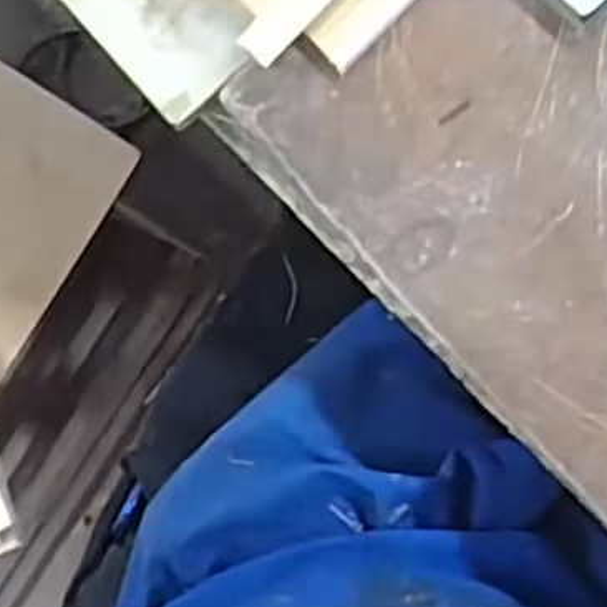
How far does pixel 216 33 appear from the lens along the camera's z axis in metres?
0.451

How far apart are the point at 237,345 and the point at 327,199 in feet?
0.518

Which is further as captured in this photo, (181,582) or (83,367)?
(83,367)

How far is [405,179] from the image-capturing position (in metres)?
0.420

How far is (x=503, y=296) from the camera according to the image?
40.8 cm

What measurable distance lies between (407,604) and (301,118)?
21.0 centimetres

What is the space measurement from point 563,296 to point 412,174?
8.1cm

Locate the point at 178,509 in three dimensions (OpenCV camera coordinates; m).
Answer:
(-0.062, 0.103, 0.501)

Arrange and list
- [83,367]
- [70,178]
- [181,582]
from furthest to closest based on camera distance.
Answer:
[83,367] > [70,178] > [181,582]

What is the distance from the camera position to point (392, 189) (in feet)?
1.381

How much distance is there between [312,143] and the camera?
0.429 meters

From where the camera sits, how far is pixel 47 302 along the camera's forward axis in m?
0.754

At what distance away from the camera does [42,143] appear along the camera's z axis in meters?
0.774

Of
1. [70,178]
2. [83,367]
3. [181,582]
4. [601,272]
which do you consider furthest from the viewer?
[83,367]

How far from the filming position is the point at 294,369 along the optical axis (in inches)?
20.54

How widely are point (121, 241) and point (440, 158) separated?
1.585 ft

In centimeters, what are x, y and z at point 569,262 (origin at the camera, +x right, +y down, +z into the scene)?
(10.9, -1.7, 40.3)

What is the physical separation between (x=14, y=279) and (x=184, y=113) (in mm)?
356

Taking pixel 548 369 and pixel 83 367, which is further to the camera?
pixel 83 367

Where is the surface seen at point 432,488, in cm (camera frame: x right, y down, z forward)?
(6.3, 9.0, 48.3)

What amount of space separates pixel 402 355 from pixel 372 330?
21 millimetres

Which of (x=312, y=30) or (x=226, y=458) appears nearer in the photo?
(x=312, y=30)

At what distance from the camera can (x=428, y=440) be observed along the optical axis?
0.501 metres
